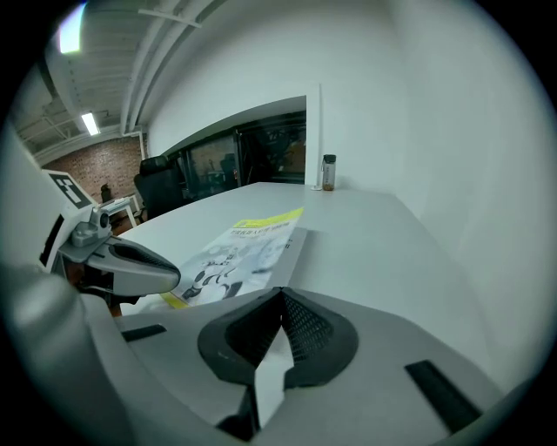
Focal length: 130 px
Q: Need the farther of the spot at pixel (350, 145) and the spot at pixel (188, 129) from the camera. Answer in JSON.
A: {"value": "spot at pixel (188, 129)"}
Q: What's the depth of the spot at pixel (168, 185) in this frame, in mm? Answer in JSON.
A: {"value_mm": 1183}
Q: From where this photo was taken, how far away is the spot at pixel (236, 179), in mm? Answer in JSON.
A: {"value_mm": 1745}
